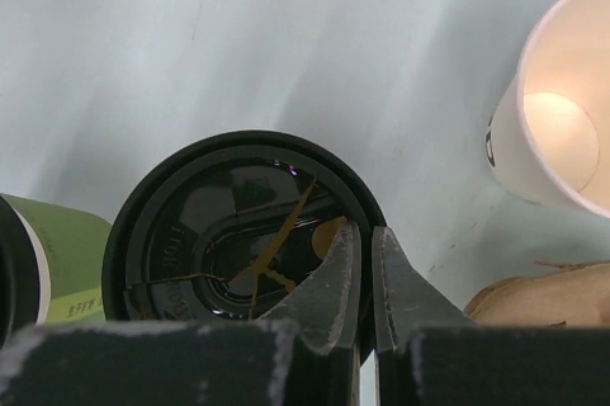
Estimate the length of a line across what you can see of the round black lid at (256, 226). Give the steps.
Real size ≈ 7.8 cm
Endpoints: (114, 226), (373, 226)
Apparent size = 373 − 114 = 259 px
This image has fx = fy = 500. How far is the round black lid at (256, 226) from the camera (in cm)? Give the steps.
Depth = focal length × real size / apparent size = 500 × 7.8 / 259 = 15.1 cm
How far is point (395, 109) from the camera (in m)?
0.273
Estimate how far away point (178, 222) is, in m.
0.156
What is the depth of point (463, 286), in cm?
26.3
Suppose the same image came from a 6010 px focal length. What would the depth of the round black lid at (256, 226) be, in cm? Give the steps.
Depth = focal length × real size / apparent size = 6010 × 7.8 / 259 = 181.0 cm
